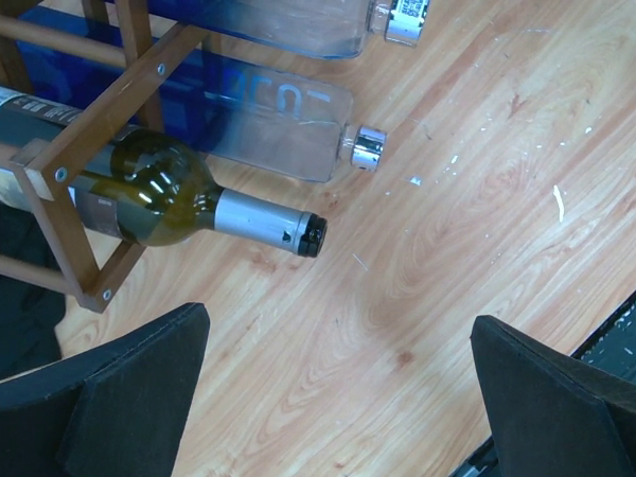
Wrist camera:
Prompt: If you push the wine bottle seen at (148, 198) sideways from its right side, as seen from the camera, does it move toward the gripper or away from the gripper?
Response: away from the gripper

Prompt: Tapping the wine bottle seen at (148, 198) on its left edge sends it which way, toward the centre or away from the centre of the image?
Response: toward the centre

